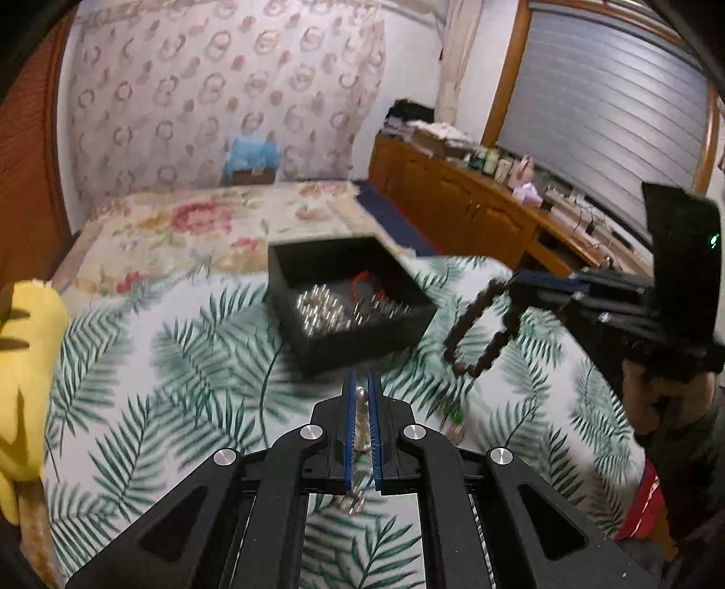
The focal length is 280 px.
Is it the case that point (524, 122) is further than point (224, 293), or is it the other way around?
point (524, 122)

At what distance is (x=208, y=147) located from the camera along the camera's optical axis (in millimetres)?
1456

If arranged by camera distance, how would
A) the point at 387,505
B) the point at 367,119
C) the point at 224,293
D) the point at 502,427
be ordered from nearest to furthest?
the point at 387,505 < the point at 502,427 < the point at 224,293 < the point at 367,119

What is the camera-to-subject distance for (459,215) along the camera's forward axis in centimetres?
149.0

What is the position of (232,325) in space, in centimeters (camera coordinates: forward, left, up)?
(25.3, 12.8, -1.6)

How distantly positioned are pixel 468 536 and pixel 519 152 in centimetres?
207.1

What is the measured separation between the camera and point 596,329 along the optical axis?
113mm

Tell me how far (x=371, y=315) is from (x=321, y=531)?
8.30 inches

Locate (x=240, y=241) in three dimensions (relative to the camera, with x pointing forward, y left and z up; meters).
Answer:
(0.842, 0.403, 0.223)

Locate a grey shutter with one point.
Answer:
[603,109]

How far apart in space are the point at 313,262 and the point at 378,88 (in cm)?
213.5

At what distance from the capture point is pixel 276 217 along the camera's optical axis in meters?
1.020

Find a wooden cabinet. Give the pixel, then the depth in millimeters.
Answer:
(476,204), 1377 millimeters

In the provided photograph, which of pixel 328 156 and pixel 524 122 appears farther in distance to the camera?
pixel 328 156

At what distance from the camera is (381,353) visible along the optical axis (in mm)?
263

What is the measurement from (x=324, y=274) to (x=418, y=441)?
0.261 meters

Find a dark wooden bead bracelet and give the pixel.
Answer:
[480,331]

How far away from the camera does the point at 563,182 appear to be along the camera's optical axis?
127.8 centimetres

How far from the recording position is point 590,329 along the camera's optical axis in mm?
117

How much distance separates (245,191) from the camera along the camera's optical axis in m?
1.132
